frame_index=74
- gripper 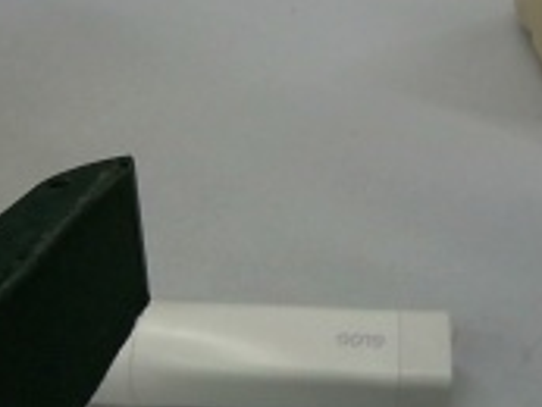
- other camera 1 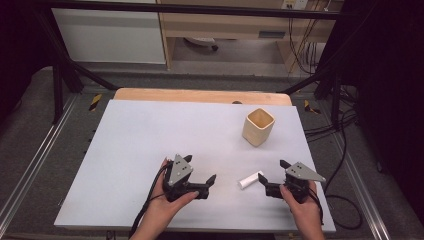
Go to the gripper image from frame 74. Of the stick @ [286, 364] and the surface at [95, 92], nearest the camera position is the stick @ [286, 364].
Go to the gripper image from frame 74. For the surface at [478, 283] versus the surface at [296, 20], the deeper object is the surface at [296, 20].
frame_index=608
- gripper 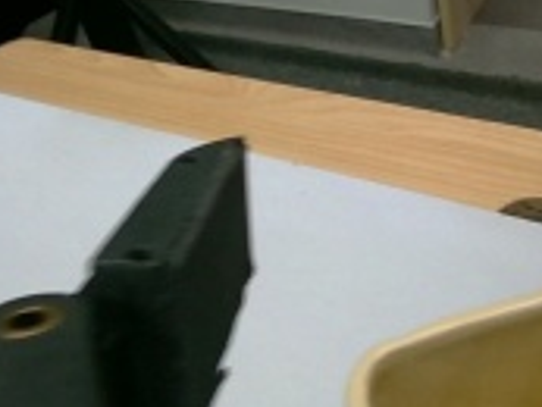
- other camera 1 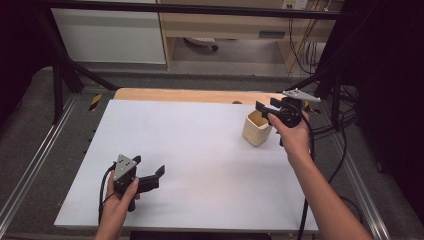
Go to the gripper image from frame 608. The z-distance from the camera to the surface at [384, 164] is 17 in.
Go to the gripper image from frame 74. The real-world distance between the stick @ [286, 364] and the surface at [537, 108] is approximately 5 in.
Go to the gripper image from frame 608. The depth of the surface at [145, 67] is 24 in.
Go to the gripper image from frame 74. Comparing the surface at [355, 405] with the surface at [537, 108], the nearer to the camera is the surface at [355, 405].
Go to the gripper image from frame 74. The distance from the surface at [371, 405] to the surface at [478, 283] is 2 in.
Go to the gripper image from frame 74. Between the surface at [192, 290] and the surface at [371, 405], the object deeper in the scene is the surface at [192, 290].
